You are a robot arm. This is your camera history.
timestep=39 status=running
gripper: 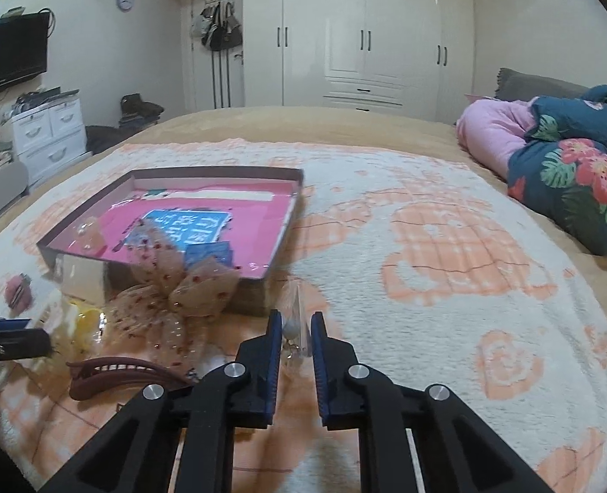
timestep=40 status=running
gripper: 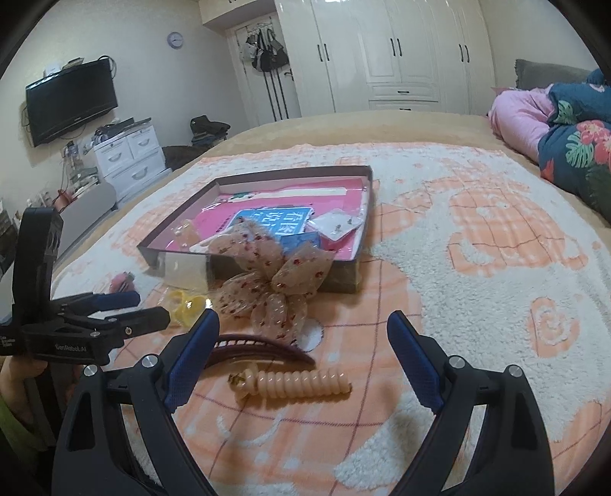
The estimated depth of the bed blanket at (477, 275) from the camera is 0.175 meters.
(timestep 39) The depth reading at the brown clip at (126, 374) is 0.119 meters.
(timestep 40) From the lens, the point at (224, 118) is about 2.592 meters away.
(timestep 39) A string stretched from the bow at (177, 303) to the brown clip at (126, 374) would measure 0.059 meters.
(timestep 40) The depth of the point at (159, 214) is 0.457 meters.
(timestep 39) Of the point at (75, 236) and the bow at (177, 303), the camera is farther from the point at (75, 236).
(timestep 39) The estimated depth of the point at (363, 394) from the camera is 0.068 meters.
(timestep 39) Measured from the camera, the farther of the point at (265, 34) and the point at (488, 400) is the point at (265, 34).
